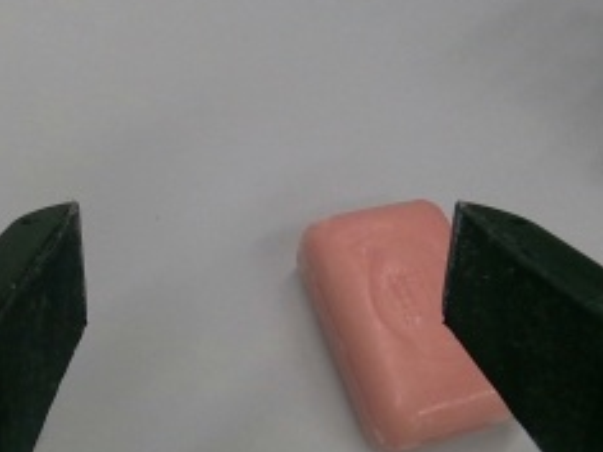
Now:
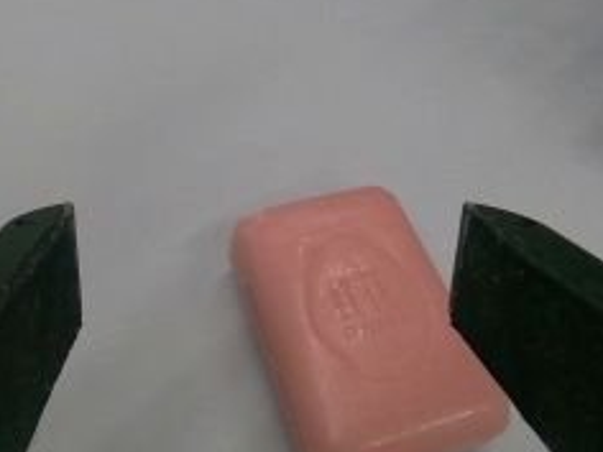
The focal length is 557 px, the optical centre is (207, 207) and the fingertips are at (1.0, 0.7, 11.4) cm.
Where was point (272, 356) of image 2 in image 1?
[341, 338]
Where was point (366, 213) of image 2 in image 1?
[418, 221]
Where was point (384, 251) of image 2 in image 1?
[433, 253]
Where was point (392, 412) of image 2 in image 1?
[446, 383]
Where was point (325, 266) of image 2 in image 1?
[385, 264]
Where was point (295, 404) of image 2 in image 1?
[364, 376]
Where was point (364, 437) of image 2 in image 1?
[424, 403]
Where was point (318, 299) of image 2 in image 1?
[381, 290]
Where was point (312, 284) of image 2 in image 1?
[376, 279]
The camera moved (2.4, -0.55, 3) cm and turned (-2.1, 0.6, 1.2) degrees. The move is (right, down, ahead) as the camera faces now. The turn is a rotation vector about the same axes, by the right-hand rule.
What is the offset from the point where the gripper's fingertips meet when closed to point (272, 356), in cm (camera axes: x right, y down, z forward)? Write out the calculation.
Same point in image 1: (341, 338)
Lens distortion: small
Without the rotation = (341, 338) rotated by (2.1, -0.6, -1.2) degrees = (336, 314)
Parallax in x = 336 - 272 = 64 px
Pixels from centre = 336 - 207 = 129 px
Depth = (focal length · move right - pixels from centre · move ahead) / parallax = (557 · 2.4 - 129 · 3) / 64 = (1336.8 - 387) / 64 = 949.8 / 64 = 14.8 cm
Right of the camera = (x - centre x) · depth / focal length = (272 - 207) · 14.8 / 557 = 1.7 cm
Down from the camera = (y - centre y) · depth / focal length = (356 - 207) · 14.8 / 557 = 4.0 cm
From the fingertips = (right, down, depth) - fingertips = (1.7, 4.0, 14.8) - (1.0, 0.7, 11.4) = (0.7, 3.3, 3.4) cm
Between the fingers? no
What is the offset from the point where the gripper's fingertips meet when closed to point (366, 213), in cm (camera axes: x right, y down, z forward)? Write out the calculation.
Same point in image 1: (418, 221)
Lens distortion: small
Without the rotation = (418, 221) rotated by (2.1, -0.6, -1.2) degrees = (411, 196)
Parallax in x = 411 - 366 = 45 px
Pixels from centre = 411 - 207 = 204 px
Depth = (focal length · move right - pixels from centre · move ahead) / parallax = (557 · 2.4 - 204 · 3) / 45 = (1336.8 - 612) / 45 = 724.8 / 45 = 16.1 cm
Right of the camera = (x - centre x) · depth / focal length = (366 - 207) · 16.1 / 557 = 4.6 cm
Down from the camera = (y - centre y) · depth / focal length = (213 - 207) · 16.1 / 557 = 0.2 cm
From the fingertips = (right, down, depth) - fingertips = (4.6, 0.2, 16.1) - (1.0, 0.7, 11.4) = (3.6, -0.5, 4.7) cm
Between the fingers? no
